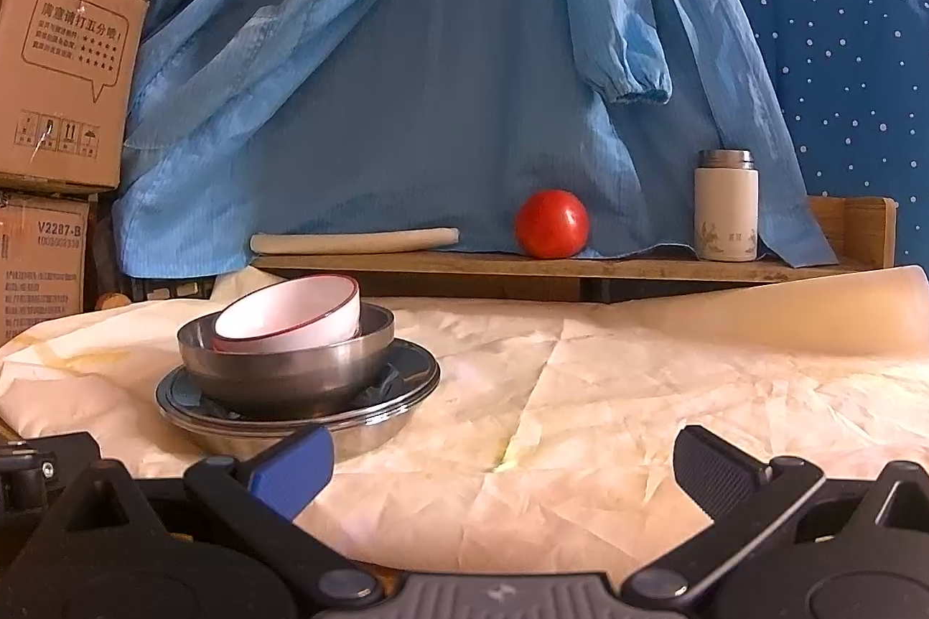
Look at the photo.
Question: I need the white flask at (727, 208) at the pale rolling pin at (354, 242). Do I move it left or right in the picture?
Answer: Left

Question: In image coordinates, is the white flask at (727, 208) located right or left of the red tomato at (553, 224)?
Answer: Right

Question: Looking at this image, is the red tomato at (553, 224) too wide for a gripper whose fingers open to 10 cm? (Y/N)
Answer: N

